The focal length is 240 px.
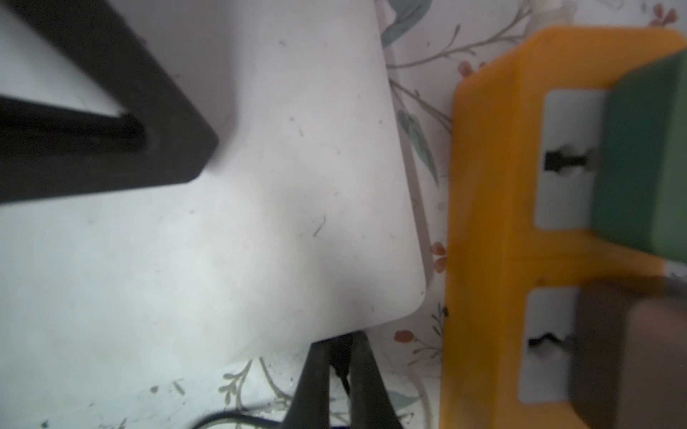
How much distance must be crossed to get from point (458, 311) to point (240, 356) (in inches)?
3.15

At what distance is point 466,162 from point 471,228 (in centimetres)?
2.1

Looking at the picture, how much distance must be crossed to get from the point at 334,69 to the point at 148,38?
0.054 meters

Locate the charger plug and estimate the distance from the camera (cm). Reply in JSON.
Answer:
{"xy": [341, 362], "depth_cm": 9.7}

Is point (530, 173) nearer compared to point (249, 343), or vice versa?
point (530, 173)

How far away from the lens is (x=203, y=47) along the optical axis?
0.228 ft

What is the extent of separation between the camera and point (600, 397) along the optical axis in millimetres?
62

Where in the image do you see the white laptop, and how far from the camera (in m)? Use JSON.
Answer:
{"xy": [223, 222], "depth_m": 0.076}

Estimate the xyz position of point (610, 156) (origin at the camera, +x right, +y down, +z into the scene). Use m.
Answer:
(0.068, -0.013, 0.060)

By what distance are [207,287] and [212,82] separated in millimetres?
60

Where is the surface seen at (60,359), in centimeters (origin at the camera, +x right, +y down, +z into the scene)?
(-9.3, 4.6, 7.9)

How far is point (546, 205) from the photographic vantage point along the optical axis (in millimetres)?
64

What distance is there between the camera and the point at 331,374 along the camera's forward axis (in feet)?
0.329

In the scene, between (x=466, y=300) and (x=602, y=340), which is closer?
(x=602, y=340)

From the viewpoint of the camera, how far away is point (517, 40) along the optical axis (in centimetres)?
8.9

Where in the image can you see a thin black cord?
(230, 416)

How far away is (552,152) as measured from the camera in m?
0.063

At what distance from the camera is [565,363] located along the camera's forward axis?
7.1 centimetres

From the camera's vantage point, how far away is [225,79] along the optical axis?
0.233 feet
